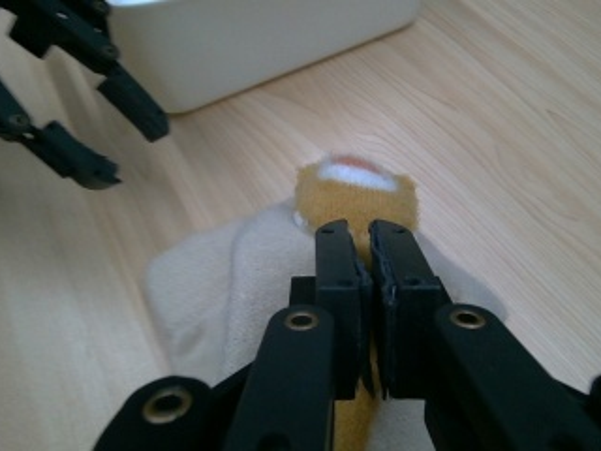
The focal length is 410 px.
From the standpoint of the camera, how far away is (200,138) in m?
0.310

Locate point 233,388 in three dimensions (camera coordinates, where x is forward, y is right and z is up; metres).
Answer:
(0.066, -0.011, -0.026)

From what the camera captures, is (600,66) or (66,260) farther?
(600,66)

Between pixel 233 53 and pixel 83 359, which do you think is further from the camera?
pixel 233 53

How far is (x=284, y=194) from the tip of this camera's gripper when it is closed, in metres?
0.174

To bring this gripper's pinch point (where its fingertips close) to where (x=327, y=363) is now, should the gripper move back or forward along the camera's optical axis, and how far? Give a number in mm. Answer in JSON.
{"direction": "back", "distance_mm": 50}

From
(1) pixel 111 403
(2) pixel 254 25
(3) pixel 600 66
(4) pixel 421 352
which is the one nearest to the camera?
(4) pixel 421 352

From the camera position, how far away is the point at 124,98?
0.224 m

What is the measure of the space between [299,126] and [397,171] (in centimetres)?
8.3

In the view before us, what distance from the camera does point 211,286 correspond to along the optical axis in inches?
9.89

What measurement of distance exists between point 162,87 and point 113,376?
0.191m

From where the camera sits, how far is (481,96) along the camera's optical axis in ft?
1.064

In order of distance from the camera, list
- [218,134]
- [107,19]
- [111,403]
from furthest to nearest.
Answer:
[218,134] → [107,19] → [111,403]

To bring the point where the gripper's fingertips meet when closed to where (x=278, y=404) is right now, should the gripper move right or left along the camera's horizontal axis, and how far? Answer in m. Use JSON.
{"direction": "left", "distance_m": 0.019}

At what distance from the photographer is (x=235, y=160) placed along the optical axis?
0.299m

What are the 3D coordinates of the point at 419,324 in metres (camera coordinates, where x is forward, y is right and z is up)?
(0.078, 0.023, -0.019)

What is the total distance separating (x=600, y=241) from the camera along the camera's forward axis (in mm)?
255

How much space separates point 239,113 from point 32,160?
152 millimetres

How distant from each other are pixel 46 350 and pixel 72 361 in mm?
18

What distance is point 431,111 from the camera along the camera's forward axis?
317 millimetres

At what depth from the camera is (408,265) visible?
0.283 ft

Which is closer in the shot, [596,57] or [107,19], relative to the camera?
[107,19]

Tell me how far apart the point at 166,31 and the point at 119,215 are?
4.80 inches

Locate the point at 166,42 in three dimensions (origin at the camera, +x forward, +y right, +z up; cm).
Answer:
(26.5, -8.5, 11.7)

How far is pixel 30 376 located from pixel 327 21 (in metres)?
0.308

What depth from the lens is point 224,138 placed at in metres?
0.310

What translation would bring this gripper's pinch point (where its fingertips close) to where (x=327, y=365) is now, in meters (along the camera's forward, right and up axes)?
(-0.050, -0.012, -0.015)
